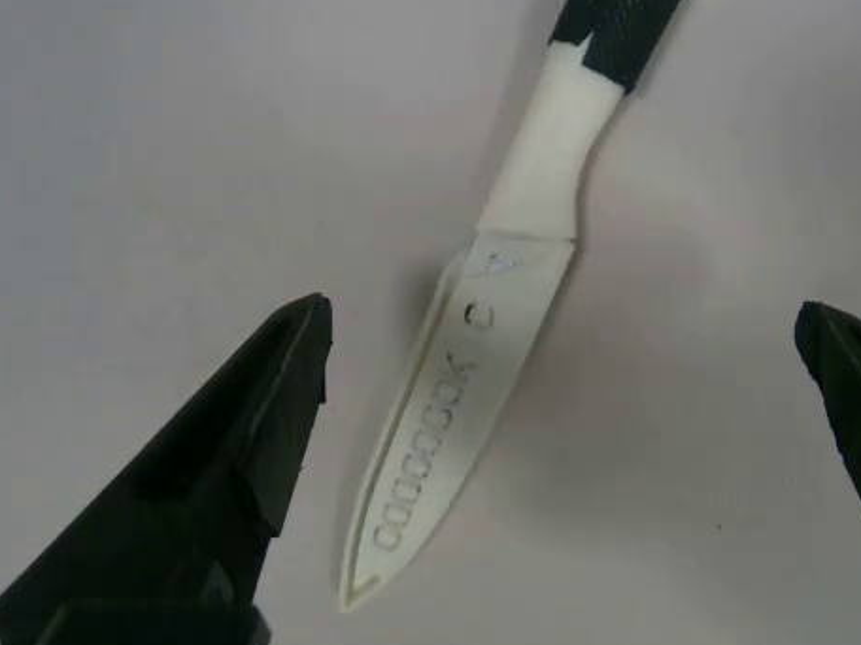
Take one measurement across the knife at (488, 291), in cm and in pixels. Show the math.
True size ≈ 2.6 cm
Opposite edges: (445, 272), (545, 317)
Apparent size = √((545 − 445)² + (317 − 272)²) = 110 px
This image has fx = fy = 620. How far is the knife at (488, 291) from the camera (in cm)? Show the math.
Depth = focal length × true size / apparent size = 620 × 2.6 / 110 = 14.7 cm
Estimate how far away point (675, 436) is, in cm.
15.5
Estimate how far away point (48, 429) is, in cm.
15.4
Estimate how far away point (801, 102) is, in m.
0.146
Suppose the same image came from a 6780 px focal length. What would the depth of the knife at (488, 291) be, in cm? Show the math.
Depth = focal length × true size / apparent size = 6780 × 2.6 / 110 = 160.3 cm
